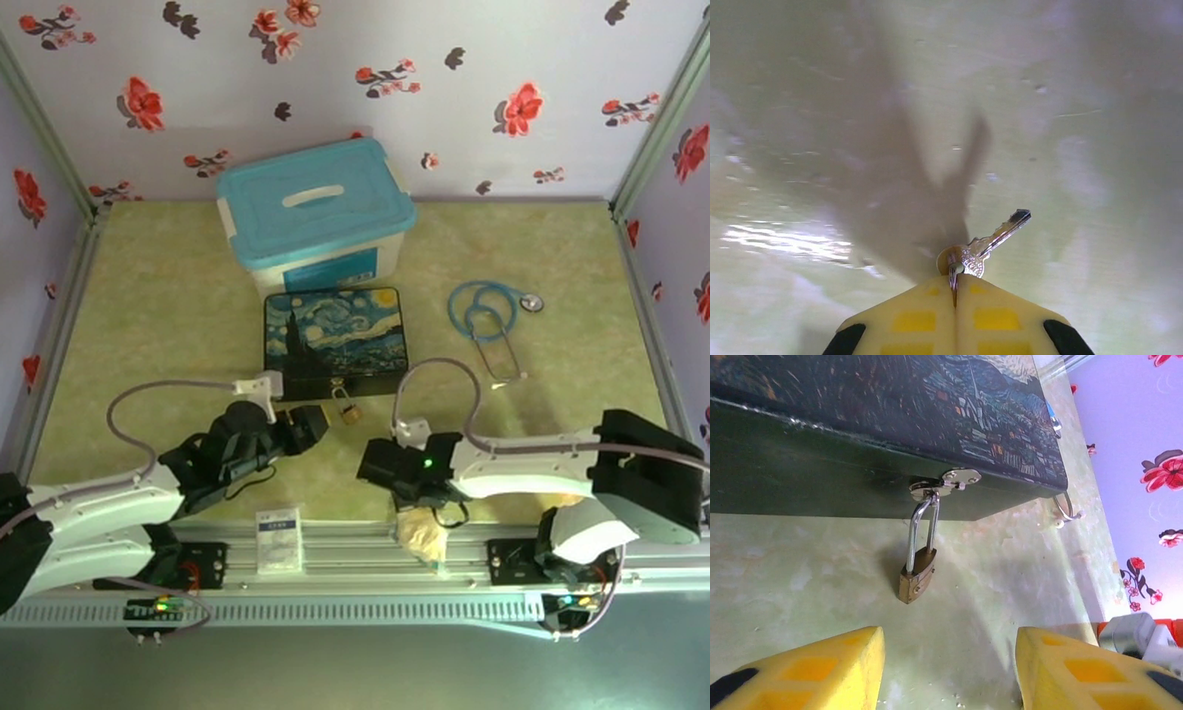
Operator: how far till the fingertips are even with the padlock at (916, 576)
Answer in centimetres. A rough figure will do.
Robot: Still 6 cm.
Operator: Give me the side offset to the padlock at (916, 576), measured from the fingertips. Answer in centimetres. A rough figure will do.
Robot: Maybe 2 cm to the left.
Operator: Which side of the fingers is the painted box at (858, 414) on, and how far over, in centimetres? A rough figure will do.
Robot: I'd say 3 cm to the left.
